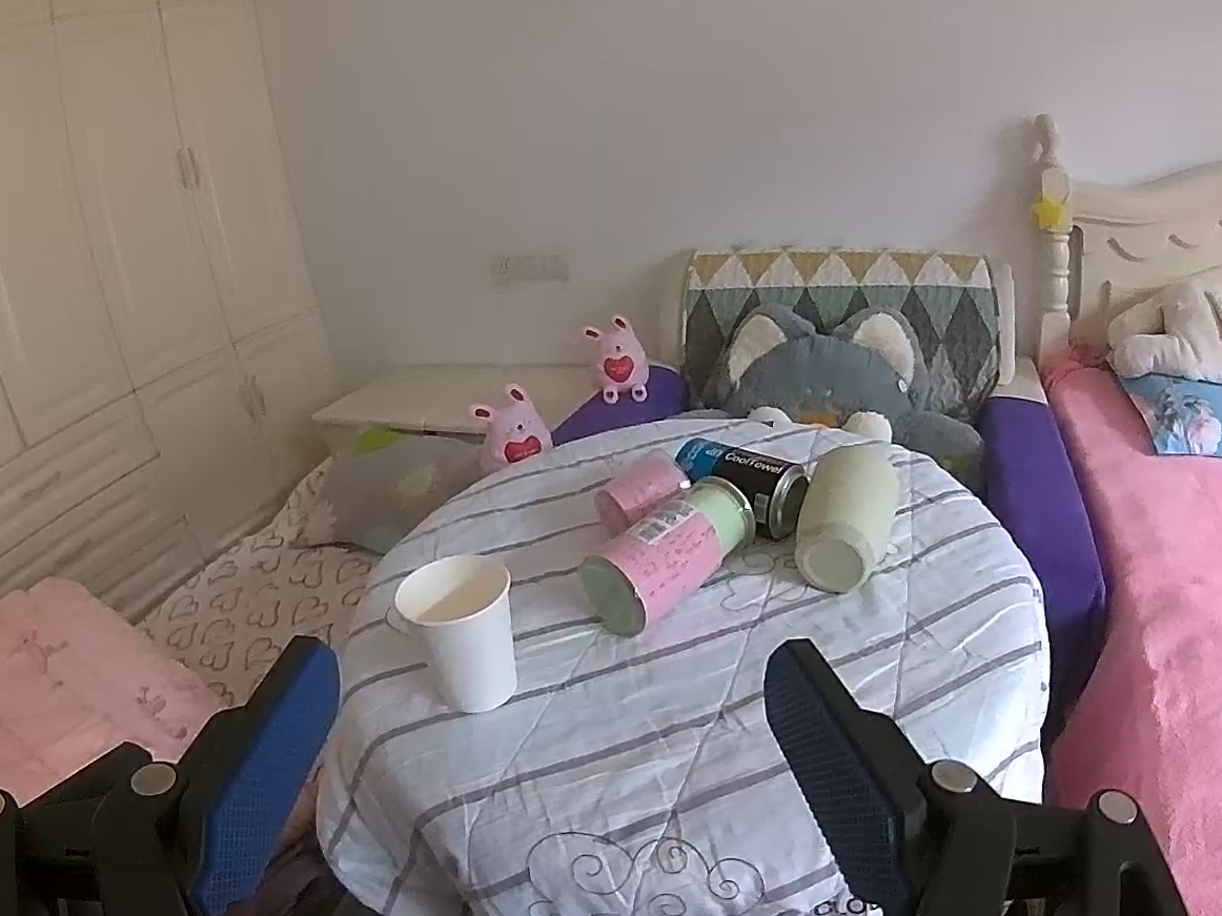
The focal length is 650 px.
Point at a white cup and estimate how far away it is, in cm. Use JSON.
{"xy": [475, 637], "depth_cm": 37.4}
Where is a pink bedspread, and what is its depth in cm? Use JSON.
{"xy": [66, 679], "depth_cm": 79.4}
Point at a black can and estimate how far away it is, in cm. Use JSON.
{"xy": [773, 485], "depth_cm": 49.4}
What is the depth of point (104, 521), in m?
1.611
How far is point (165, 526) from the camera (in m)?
1.798
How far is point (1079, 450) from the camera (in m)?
0.769
